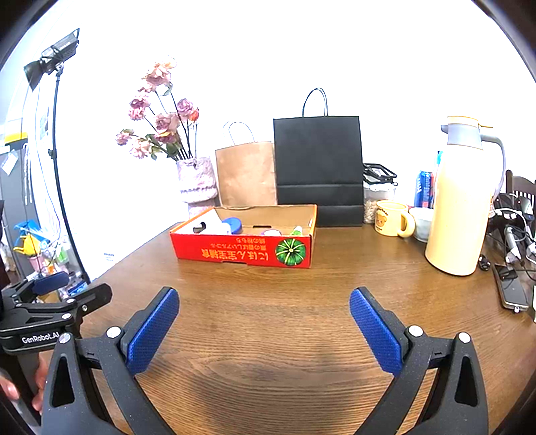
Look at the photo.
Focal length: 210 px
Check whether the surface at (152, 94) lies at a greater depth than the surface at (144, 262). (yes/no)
Yes
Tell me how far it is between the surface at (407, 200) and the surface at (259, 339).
About 68.5 centimetres, straight-line.
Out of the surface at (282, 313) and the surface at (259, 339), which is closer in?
That would be the surface at (259, 339).
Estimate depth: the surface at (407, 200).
About 61.3 centimetres from the camera.
